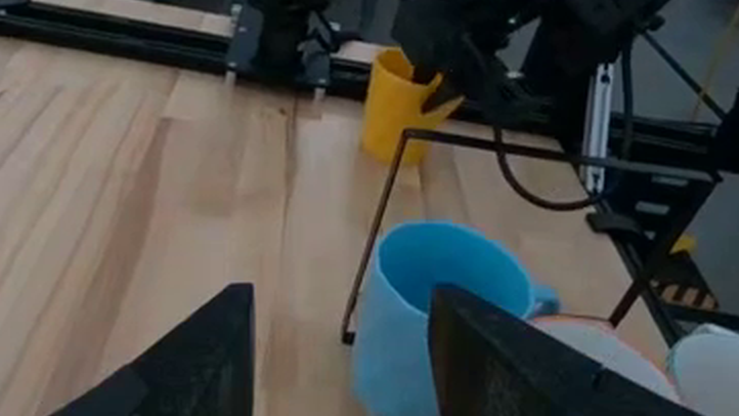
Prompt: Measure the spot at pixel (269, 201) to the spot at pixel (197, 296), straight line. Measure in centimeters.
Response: 14.3 centimetres

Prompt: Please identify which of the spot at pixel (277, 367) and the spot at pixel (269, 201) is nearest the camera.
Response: the spot at pixel (277, 367)

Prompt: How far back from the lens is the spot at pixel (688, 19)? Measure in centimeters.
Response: 427.5 centimetres

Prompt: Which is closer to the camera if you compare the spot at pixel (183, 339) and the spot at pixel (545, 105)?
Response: the spot at pixel (183, 339)

